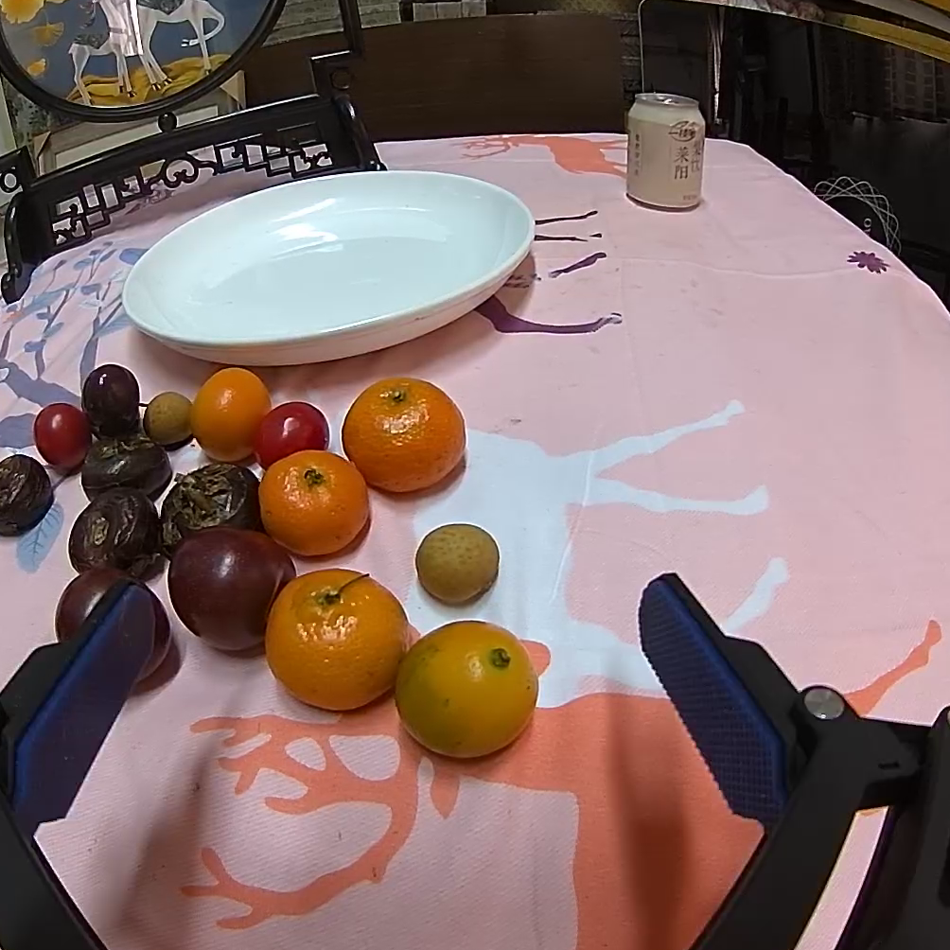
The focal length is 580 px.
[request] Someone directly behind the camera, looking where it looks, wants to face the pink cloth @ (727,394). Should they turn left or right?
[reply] right
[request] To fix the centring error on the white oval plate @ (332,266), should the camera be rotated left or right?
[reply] left
